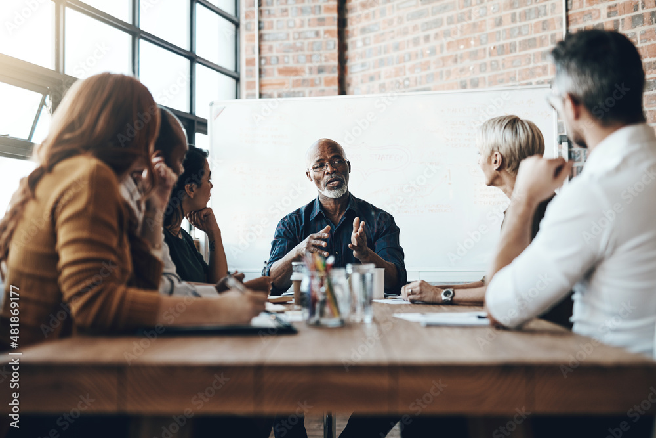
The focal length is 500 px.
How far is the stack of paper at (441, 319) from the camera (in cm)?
122.4
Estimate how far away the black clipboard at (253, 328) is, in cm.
99.1
